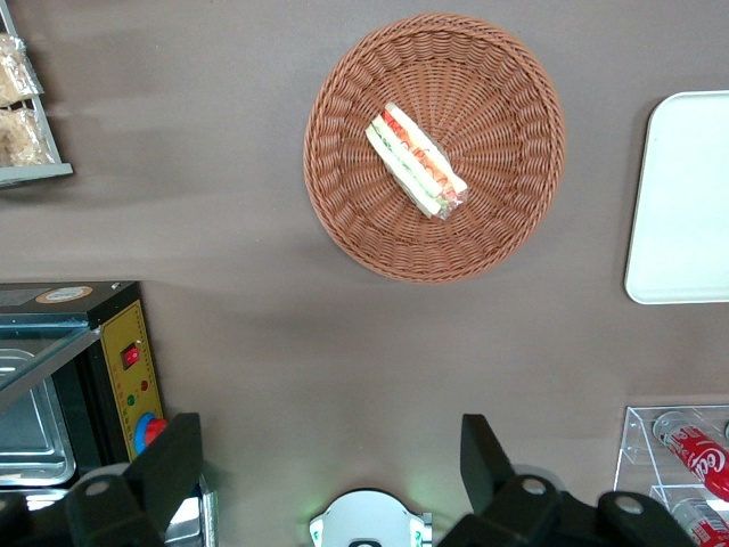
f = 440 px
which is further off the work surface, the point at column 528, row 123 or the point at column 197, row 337 point at column 528, row 123
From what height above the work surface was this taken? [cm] 57.3
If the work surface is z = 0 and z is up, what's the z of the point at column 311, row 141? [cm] 5.4
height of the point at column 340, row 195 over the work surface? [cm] 2.2
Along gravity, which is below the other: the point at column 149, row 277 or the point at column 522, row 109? point at column 149, row 277
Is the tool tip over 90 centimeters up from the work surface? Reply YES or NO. NO.
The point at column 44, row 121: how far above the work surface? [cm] 2.2
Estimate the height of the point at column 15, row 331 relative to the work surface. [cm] 12.1
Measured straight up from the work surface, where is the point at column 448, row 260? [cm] 3.7
